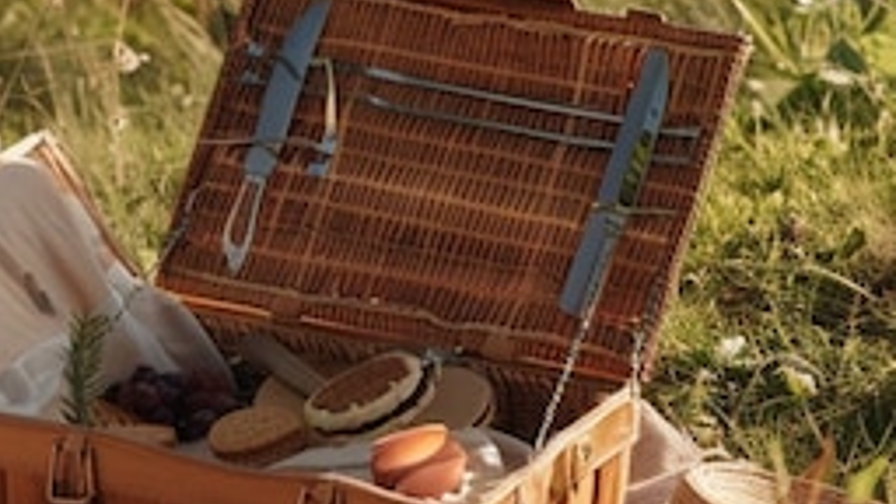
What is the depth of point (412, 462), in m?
3.594
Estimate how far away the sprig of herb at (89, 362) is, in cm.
384.8
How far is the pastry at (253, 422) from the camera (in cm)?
382.8
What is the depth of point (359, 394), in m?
3.867
